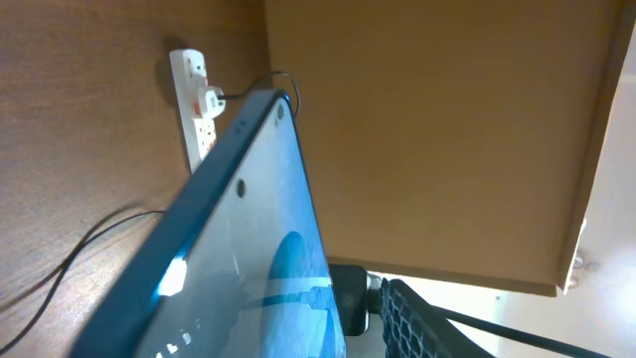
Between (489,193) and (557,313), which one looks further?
(557,313)

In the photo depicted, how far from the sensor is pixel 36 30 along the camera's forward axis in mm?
317

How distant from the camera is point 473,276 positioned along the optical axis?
930 mm

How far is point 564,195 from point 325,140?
0.612 m

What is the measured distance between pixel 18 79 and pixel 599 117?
3.186 feet

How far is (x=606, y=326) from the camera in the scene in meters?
2.610

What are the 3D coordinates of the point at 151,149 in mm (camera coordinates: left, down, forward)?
(244, -44, 469)

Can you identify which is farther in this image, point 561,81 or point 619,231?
point 619,231

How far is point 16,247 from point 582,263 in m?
3.366

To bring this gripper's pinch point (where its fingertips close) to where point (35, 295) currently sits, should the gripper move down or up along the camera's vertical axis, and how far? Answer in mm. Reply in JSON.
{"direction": "down", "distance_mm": 82}

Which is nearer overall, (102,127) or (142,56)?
(102,127)

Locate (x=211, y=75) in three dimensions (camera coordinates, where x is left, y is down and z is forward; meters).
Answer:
(0.205, -0.200, 0.613)

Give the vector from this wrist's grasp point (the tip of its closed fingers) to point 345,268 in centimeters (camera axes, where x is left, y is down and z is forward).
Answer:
(-1.8, 2.3, 11.3)

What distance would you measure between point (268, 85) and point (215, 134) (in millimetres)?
347

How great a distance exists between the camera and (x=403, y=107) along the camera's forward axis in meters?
0.819

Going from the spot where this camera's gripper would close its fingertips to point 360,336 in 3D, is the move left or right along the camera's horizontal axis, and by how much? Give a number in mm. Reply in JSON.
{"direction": "right", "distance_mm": 26}

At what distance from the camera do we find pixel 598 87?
0.675 m

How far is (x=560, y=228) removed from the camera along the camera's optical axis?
31.44 inches

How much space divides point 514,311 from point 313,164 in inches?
110.76

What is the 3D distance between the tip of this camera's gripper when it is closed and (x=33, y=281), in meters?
0.366

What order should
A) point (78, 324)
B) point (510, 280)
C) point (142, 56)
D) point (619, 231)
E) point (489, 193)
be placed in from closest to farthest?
point (78, 324) < point (142, 56) < point (489, 193) < point (510, 280) < point (619, 231)

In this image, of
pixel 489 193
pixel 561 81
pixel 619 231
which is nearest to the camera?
pixel 561 81

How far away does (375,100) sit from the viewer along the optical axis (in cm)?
83.7

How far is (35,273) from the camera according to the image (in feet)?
1.048

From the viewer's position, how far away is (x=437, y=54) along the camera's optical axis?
75.3cm

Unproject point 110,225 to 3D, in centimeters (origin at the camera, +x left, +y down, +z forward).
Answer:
(26.1, 5.7, 40.2)

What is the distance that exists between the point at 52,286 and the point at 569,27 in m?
0.964
